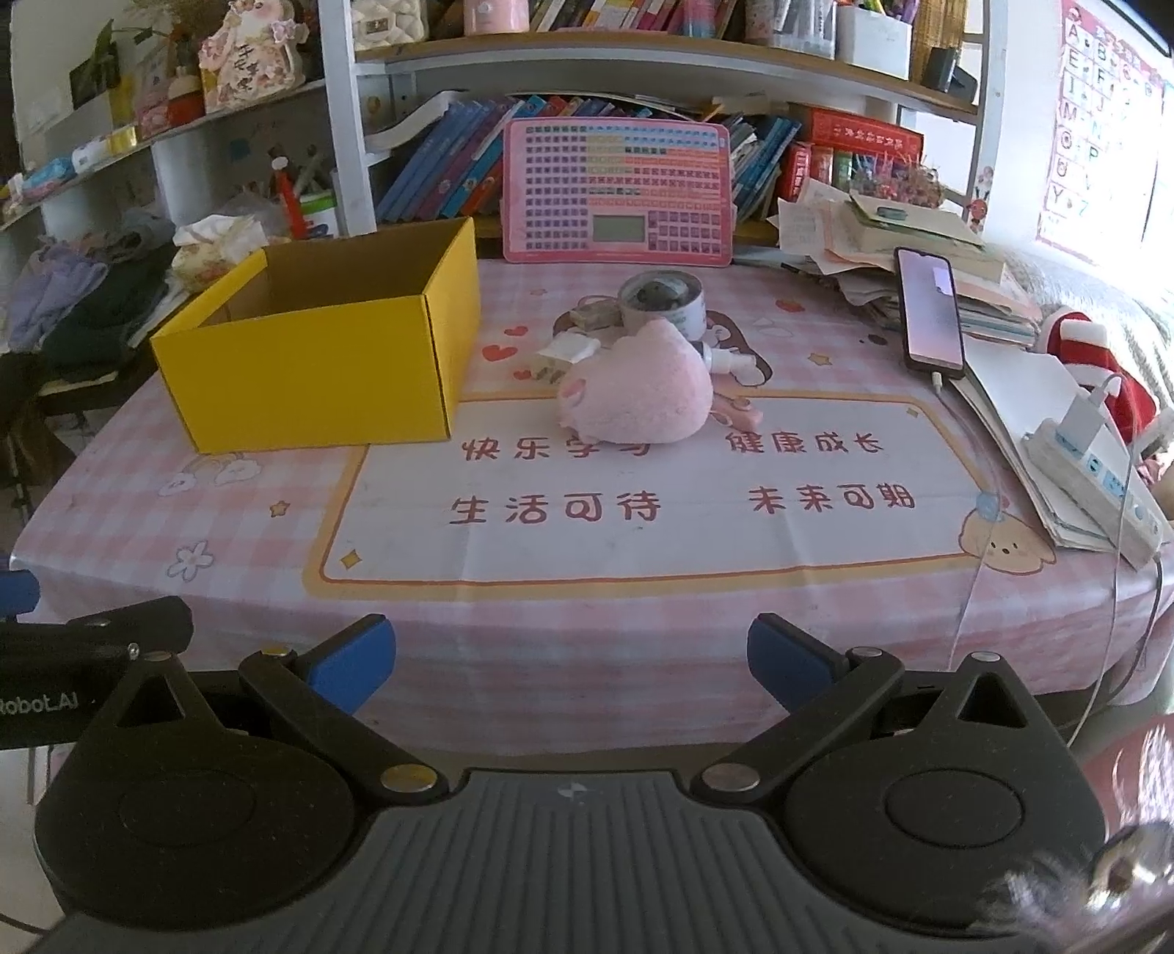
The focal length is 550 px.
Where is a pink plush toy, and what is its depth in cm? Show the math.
Location: (650, 389)
Edges: (576, 433), (701, 359)
Apparent size = sqrt((701 - 576)^2 + (433 - 359)^2) = 145 px
True size ≈ 10.1 cm
Distance = focal length * true size / apparent size = 550 * 10.1 / 145 = 38.3 cm
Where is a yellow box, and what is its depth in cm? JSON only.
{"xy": [344, 339], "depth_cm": 34.5}
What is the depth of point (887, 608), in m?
0.283
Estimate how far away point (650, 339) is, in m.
0.366
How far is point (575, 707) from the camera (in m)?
0.309
